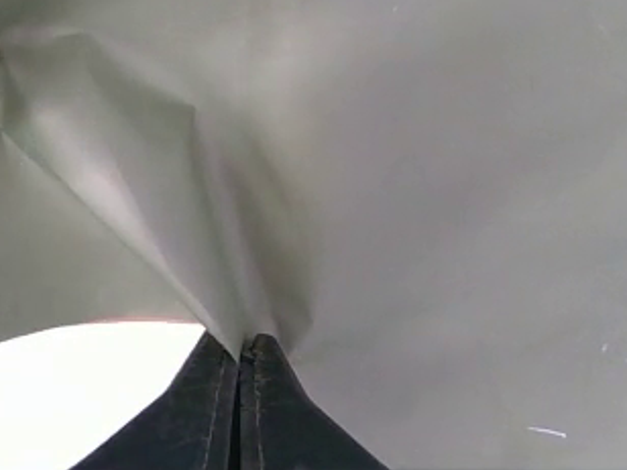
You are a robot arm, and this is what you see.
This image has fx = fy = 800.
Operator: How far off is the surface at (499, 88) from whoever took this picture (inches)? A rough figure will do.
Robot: about 9 inches
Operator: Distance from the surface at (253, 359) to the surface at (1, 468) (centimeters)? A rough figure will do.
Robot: about 17 centimeters
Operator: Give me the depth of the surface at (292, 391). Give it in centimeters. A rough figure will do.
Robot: about 11 centimeters
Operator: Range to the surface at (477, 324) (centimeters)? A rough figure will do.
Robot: about 23 centimeters
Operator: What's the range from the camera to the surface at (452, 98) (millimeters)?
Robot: about 221 millimeters
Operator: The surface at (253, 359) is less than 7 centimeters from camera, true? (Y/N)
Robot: N
